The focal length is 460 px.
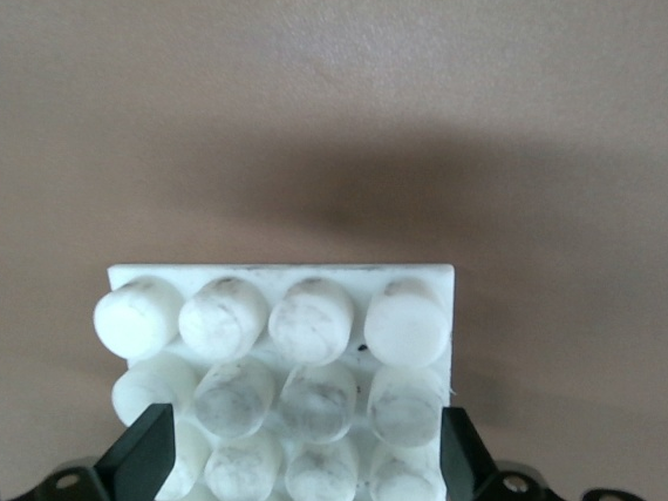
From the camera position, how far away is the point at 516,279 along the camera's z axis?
0.502 ft

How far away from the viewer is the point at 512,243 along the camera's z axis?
149mm

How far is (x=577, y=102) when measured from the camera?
0.134m

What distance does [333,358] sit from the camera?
14.7 cm

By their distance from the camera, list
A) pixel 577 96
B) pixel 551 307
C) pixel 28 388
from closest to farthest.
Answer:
pixel 577 96 < pixel 551 307 < pixel 28 388

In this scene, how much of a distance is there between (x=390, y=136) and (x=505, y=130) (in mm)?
36

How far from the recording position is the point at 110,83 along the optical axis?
0.510ft

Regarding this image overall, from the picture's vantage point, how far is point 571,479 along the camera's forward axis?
0.172 m

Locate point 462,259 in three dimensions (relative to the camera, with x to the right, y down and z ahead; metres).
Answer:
(0.044, 0.003, 0.154)

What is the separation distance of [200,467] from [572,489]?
0.144 meters

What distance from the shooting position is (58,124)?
16.3cm

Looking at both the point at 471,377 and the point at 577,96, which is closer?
the point at 577,96

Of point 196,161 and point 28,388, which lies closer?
point 196,161

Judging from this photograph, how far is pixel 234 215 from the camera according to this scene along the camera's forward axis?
0.535 feet

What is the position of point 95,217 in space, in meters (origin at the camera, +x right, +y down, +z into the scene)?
(-0.090, -0.012, 0.172)

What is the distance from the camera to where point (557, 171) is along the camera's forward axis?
0.141m

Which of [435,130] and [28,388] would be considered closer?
[435,130]

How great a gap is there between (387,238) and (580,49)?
0.081 metres

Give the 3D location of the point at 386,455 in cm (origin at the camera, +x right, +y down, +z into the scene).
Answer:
(1.8, 7.1, 15.7)

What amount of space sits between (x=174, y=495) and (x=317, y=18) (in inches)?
6.93

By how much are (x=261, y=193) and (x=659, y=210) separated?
12.9 cm

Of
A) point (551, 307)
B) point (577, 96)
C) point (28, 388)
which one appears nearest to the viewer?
point (577, 96)

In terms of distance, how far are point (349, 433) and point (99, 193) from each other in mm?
129
